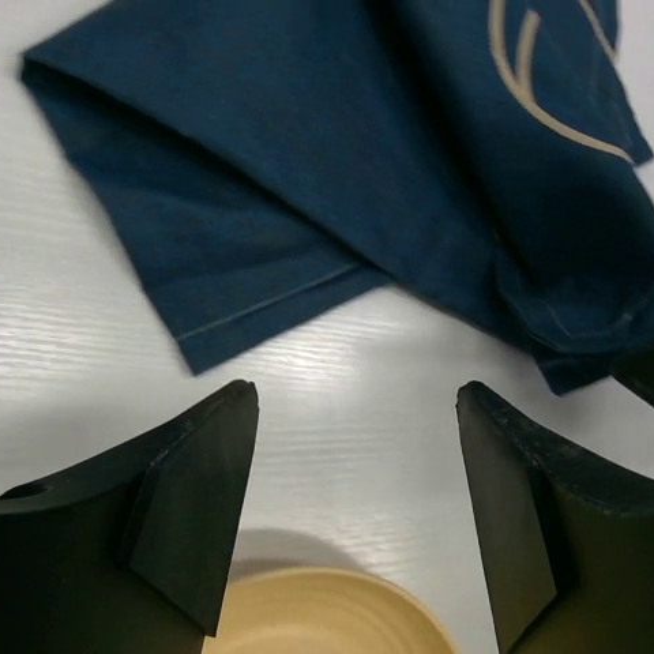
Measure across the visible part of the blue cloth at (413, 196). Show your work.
True size ≈ 24.8 cm
Opposite edges: (98, 196), (647, 196)
Size in pixels = 647 - 98 = 549 px
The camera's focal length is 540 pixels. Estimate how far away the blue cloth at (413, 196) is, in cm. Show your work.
Depth = focal length * true size / size in pixels = 540 * 24.8 / 549 = 24.4 cm
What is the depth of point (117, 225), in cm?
22.0
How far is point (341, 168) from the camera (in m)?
0.27
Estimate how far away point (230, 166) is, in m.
0.24
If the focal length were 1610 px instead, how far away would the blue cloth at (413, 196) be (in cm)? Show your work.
Depth = focal length * true size / size in pixels = 1610 * 24.8 / 549 = 72.7 cm
